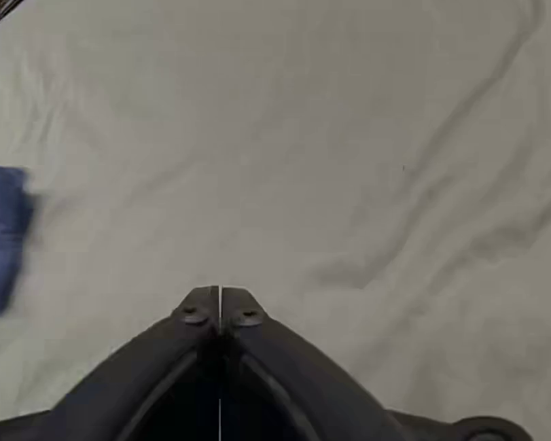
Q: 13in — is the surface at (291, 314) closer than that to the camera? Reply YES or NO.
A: YES
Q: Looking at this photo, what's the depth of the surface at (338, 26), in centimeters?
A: 23.3
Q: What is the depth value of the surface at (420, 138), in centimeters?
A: 17.8
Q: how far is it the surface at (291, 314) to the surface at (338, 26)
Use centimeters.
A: 18.3
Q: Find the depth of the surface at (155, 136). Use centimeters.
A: 26.9
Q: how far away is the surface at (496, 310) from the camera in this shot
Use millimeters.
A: 137
